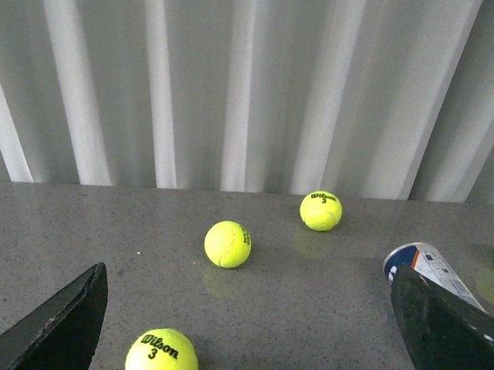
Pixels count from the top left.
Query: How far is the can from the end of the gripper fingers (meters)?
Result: about 0.404 m
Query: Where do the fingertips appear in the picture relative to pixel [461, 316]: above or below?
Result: above
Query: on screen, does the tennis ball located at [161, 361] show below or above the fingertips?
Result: below
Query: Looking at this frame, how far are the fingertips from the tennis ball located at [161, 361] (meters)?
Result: about 0.244 m
